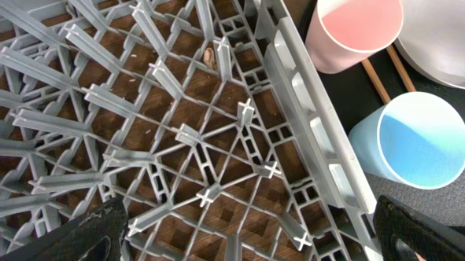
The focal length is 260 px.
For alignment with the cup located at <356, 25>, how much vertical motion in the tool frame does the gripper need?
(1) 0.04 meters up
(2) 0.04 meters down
(1)

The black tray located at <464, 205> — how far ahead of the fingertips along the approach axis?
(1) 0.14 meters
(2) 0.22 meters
(1)

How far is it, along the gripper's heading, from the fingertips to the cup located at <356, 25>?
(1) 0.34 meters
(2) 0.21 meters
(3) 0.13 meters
(2)

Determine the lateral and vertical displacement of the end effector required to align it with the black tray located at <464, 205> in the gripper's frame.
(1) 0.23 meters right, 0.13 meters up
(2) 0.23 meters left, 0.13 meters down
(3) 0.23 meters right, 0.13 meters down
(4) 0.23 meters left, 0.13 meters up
(3)

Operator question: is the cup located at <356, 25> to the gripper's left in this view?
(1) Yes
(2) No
(2)

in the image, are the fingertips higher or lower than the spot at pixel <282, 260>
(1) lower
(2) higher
(2)

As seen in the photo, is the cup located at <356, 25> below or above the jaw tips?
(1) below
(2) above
(2)

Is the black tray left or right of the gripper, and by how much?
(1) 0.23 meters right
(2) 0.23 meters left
(1)

